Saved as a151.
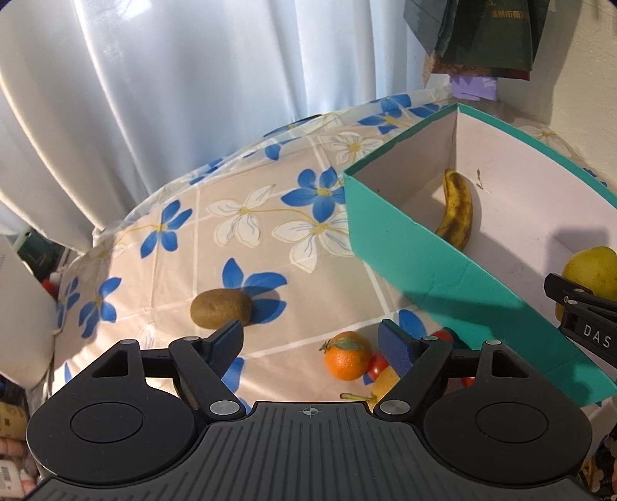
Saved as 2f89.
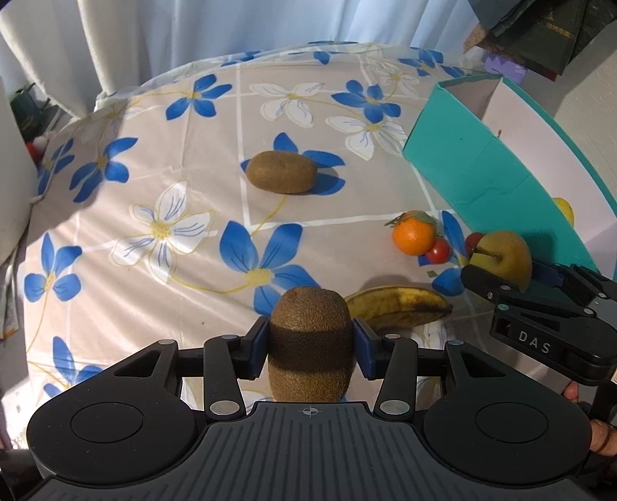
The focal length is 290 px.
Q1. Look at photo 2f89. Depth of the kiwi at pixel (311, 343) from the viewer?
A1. 12.4 cm

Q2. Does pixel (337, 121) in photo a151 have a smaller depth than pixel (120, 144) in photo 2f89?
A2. No

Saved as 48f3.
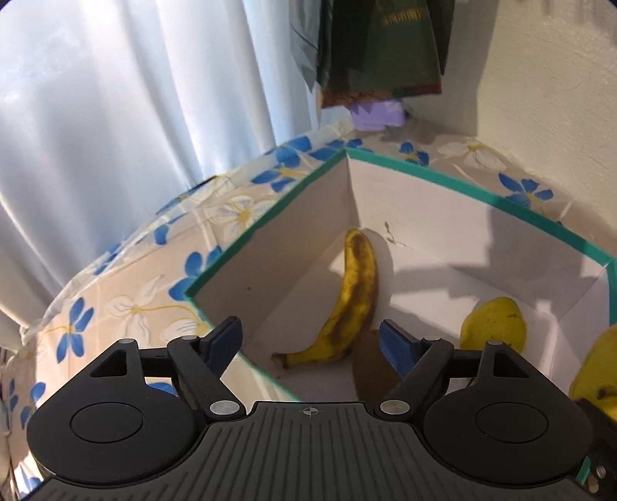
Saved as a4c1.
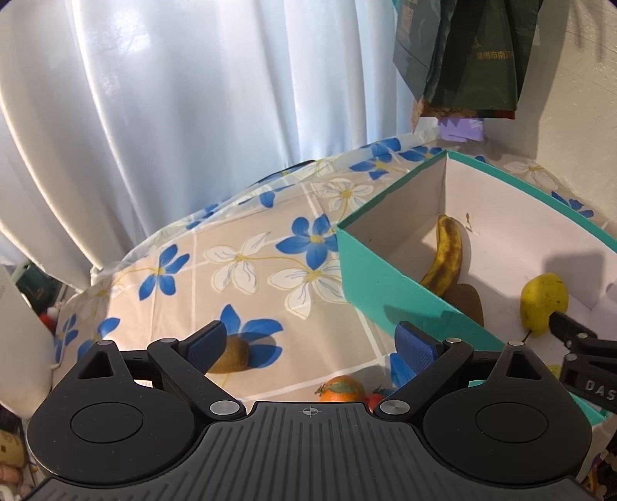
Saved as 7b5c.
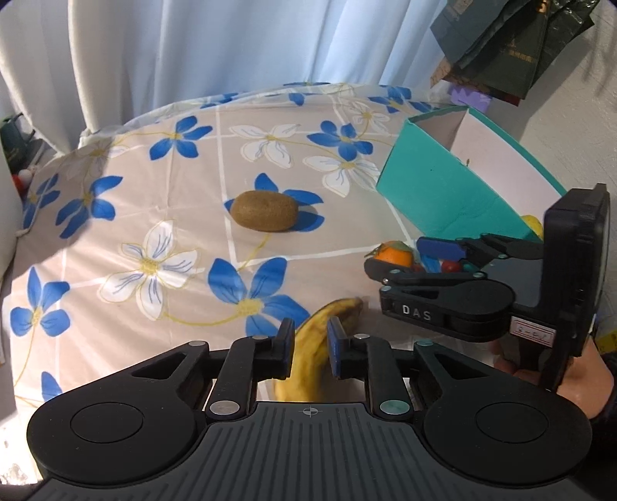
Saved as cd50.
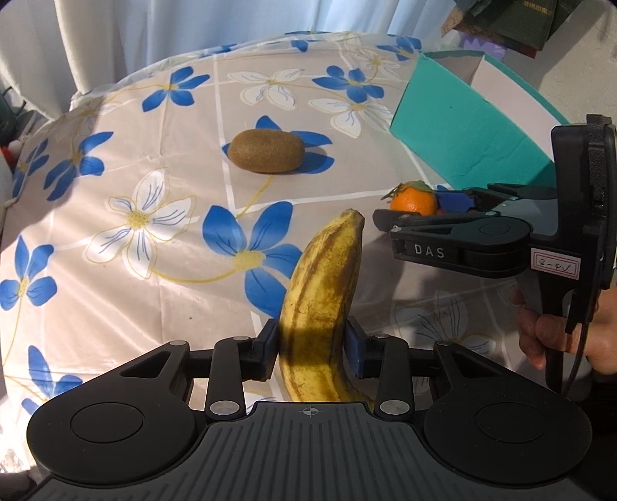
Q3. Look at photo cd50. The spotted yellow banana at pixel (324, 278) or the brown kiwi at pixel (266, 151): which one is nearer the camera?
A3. The spotted yellow banana

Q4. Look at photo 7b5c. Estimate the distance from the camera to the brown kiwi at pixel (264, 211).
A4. 27.2 cm

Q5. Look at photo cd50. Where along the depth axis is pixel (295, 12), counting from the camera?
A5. 40.6 cm

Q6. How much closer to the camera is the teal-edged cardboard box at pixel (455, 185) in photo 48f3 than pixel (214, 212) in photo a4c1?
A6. 27.9 cm

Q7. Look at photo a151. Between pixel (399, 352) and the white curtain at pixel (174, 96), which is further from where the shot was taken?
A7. The white curtain at pixel (174, 96)

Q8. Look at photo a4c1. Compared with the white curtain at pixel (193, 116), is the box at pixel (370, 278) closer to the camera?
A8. Yes

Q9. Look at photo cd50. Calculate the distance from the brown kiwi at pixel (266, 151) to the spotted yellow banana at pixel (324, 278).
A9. 15.2 cm

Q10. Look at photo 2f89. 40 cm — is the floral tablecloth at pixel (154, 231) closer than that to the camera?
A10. Yes

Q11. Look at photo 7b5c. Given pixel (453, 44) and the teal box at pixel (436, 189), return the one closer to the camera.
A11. The teal box at pixel (436, 189)

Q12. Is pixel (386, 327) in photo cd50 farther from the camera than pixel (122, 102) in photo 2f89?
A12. No

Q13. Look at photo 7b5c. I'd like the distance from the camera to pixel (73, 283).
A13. 22.5 cm

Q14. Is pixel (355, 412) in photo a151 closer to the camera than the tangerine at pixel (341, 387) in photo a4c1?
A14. Yes

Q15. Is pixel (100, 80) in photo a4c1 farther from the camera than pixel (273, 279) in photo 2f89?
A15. Yes

